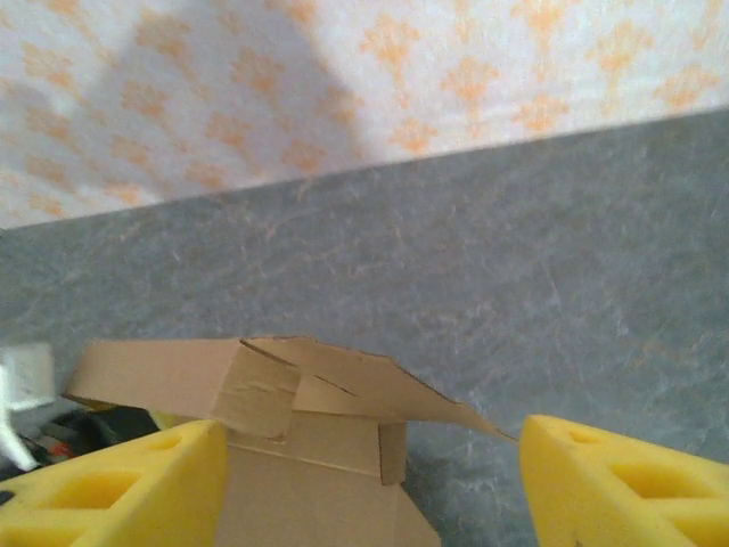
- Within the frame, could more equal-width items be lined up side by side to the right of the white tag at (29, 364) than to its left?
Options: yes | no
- yes
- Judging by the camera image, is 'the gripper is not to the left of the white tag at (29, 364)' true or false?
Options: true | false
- true
